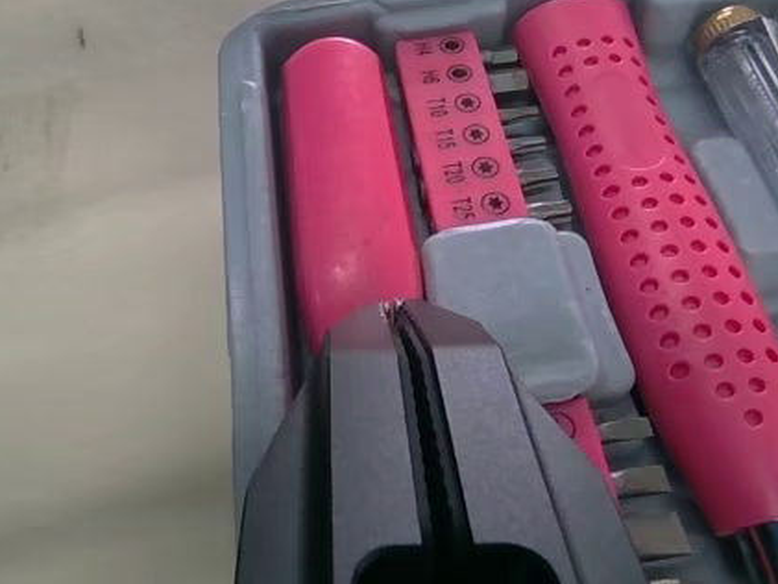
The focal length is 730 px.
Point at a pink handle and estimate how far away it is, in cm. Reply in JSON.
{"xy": [716, 379], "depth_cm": 10.4}
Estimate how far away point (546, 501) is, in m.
0.06
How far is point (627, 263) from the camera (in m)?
0.12
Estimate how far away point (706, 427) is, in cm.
10.2
